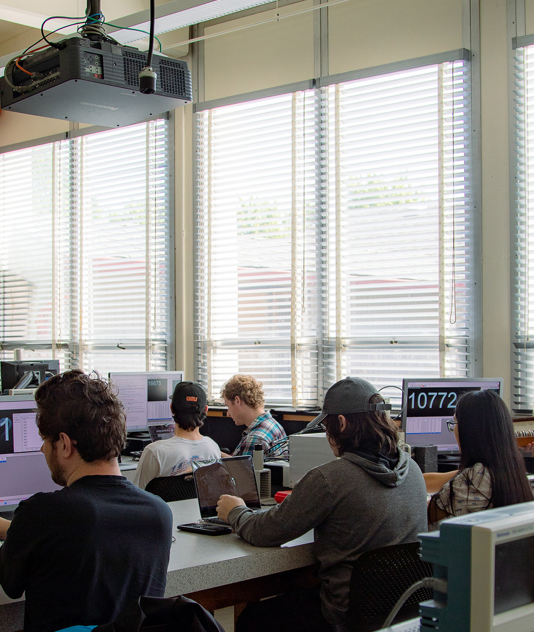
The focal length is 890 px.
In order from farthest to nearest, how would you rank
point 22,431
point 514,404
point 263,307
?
point 263,307, point 514,404, point 22,431

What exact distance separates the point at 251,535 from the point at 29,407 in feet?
3.04

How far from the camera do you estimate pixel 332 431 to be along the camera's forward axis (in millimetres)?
2681

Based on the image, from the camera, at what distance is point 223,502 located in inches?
113

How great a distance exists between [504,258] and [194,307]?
2.47m

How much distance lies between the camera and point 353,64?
5.56 metres

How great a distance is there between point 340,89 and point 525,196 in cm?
146

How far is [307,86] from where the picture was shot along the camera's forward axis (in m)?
5.79

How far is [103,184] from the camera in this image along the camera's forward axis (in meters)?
7.18

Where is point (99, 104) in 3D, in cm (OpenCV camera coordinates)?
(-58, -74, 316)

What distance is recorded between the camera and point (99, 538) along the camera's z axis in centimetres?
197

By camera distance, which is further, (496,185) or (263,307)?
(263,307)

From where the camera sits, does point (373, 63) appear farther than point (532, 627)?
Yes

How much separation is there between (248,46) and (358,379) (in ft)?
13.2

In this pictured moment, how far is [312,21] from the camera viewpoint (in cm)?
580

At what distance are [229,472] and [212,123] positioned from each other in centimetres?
384

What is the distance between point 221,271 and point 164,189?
0.84 meters

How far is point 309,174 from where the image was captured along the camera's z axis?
228 inches

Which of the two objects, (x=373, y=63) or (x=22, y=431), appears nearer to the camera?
(x=22, y=431)

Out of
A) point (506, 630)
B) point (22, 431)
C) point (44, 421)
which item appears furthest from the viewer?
point (22, 431)

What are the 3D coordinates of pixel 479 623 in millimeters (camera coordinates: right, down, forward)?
(236, 342, 969)

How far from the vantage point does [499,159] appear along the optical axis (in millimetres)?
4896

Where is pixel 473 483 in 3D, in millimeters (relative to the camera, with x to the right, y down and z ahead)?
(595, 482, 2527)
